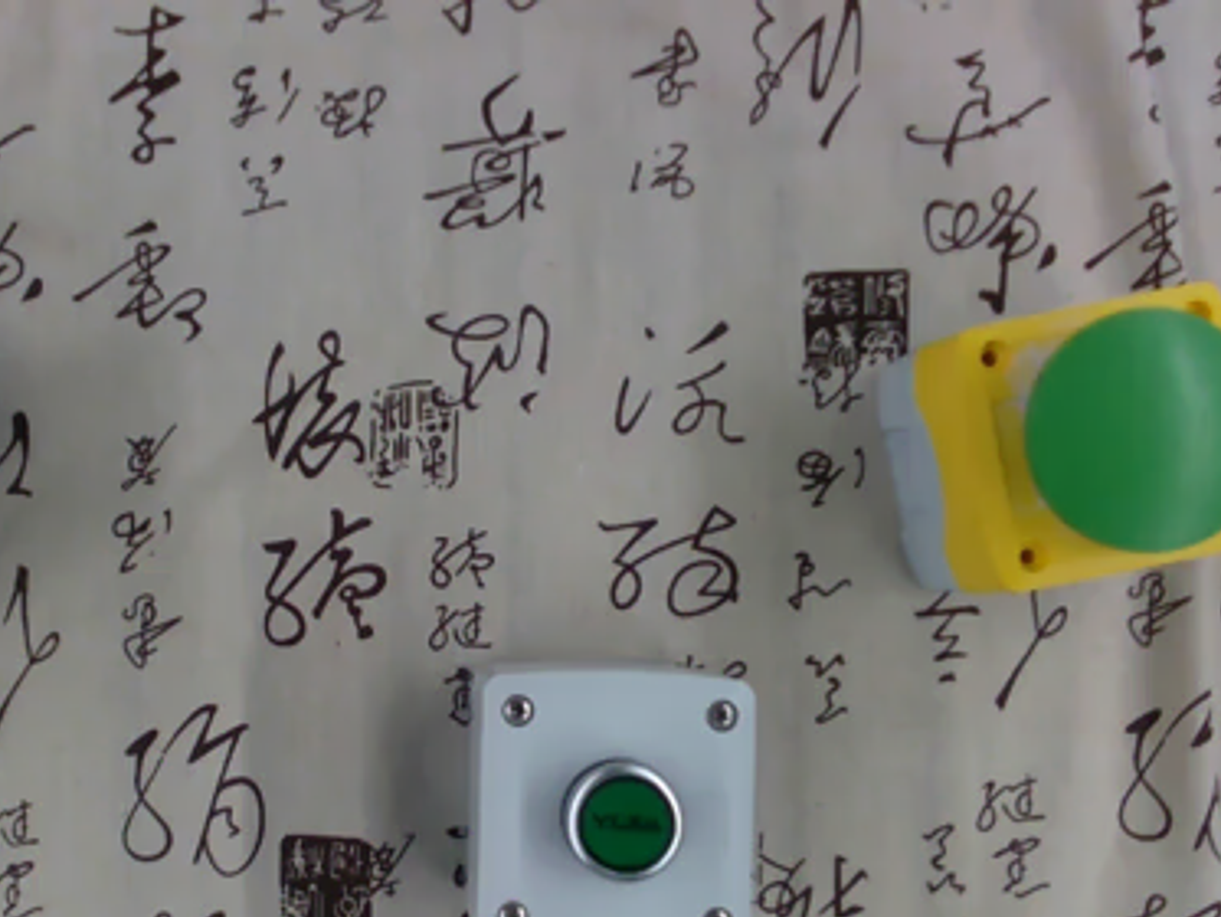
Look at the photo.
Input: Which is physically smaller: the green button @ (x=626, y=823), or the green domed cap @ (x=1150, y=404)?
Output: the green button
Input: Moving the green button horizontally to reach the green domed cap @ (x=1150, y=404): right or left?
Output: right
Input: If the green button were slid to the green domed cap @ (x=1150, y=404), which way would it move in the image, down or up?
Output: up
